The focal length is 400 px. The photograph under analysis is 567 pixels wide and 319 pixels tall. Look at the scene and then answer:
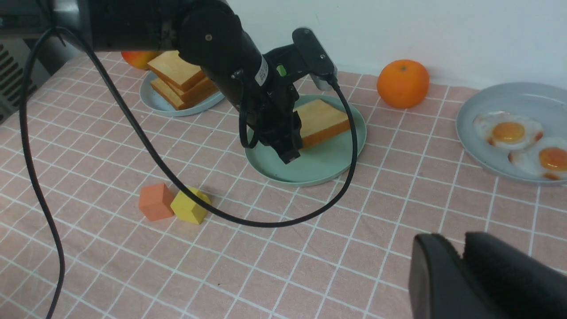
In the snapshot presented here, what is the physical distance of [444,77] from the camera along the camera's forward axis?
65.7 cm

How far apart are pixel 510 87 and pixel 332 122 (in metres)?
0.270

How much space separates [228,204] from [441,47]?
401mm

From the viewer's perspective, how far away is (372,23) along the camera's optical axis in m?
0.642

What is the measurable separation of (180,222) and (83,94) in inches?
17.42

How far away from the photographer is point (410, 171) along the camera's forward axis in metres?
0.549

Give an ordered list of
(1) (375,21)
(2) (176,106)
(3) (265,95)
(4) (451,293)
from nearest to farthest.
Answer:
(4) (451,293) → (3) (265,95) → (1) (375,21) → (2) (176,106)

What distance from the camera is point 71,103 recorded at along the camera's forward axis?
814 millimetres

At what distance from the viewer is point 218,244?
52.8cm

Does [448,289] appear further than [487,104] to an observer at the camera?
No

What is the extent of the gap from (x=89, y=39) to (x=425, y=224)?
405 mm

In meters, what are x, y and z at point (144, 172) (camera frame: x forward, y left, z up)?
(0.644, 0.236, -0.010)

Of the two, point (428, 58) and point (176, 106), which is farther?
point (176, 106)

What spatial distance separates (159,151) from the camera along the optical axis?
670 millimetres

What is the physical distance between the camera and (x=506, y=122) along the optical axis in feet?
1.830

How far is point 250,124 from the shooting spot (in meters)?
0.477

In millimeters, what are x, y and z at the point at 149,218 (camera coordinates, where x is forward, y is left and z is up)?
(571, 203, -74)

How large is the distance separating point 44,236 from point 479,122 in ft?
2.141

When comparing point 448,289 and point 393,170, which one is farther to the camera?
point 393,170

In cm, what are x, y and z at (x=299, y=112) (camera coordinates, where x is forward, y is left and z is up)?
(60.3, -1.1, 8.2)

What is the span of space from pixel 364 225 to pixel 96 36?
0.356 metres

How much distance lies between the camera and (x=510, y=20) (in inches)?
21.44

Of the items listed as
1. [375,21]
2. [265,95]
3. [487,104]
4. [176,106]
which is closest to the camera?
[265,95]
